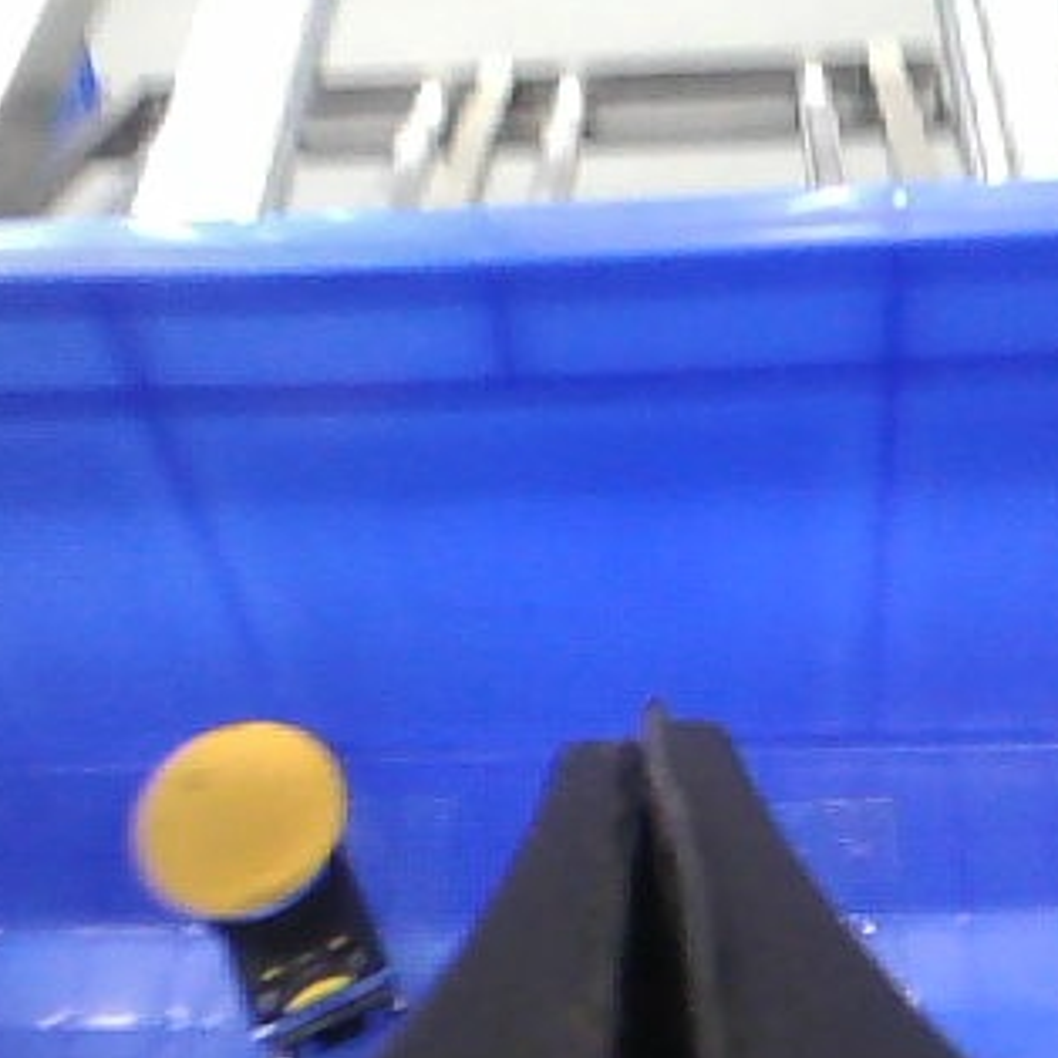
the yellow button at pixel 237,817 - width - 4.0 centimetres
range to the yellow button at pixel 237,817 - 31.0 centimetres
